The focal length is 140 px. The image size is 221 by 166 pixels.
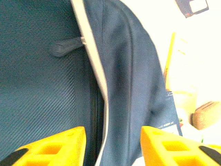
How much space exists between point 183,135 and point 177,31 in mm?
307

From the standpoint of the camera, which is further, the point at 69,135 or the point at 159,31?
the point at 159,31

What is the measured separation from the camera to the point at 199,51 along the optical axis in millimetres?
451

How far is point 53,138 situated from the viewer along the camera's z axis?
0.076m

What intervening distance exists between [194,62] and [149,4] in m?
0.236

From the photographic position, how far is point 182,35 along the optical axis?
0.409m

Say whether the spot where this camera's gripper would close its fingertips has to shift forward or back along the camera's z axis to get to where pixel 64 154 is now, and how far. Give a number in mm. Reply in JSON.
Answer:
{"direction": "back", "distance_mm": 31}

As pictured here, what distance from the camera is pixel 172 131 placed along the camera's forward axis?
1.129 feet

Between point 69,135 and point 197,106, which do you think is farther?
point 197,106

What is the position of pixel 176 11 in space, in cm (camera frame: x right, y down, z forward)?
(19.5, -21.1, 39.5)

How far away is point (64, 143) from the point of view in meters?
0.072

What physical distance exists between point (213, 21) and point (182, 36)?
0.198 meters

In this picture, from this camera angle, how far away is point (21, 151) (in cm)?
6.6

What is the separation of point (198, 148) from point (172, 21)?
0.411m

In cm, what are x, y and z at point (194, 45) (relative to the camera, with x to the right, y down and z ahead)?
(27.0, -12.2, 43.6)

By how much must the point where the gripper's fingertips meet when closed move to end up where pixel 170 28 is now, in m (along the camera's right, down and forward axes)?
(0.169, -0.191, 0.292)

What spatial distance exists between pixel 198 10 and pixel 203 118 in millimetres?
346

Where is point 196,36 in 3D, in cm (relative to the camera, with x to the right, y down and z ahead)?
(28.2, -15.4, 44.3)

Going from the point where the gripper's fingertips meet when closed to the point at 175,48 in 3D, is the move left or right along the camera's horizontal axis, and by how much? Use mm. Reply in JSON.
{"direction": "right", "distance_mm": 188}

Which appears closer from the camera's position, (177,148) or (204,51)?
(177,148)

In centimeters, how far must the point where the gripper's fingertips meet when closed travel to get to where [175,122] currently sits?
31.5

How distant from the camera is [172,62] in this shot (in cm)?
38.6

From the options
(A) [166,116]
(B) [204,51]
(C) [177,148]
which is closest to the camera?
(C) [177,148]

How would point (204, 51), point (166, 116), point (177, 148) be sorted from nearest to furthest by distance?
point (177, 148), point (166, 116), point (204, 51)

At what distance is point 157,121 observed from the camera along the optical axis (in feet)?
1.076

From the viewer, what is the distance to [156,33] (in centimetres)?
36.0

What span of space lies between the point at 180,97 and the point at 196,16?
27.6 centimetres
